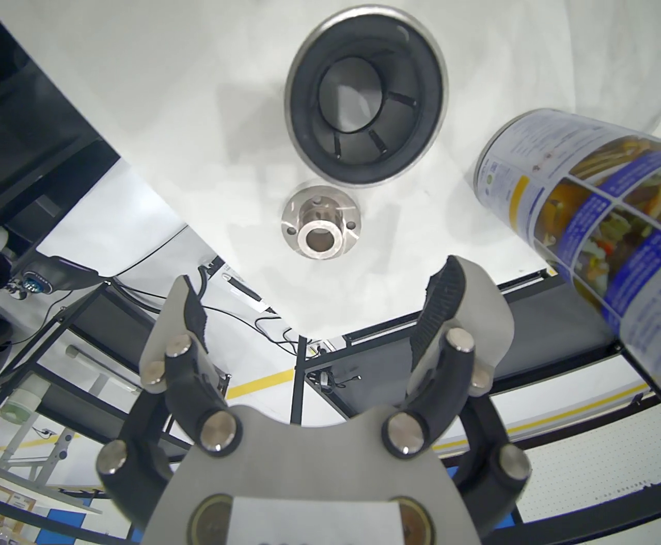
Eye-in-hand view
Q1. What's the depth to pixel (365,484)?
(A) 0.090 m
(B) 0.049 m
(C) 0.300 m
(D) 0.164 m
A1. B

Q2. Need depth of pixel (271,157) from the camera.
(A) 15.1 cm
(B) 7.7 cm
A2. A

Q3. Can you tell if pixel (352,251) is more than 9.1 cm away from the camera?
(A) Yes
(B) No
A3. A

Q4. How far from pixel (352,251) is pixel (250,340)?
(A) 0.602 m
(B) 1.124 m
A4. B

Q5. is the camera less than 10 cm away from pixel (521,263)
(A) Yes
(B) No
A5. B

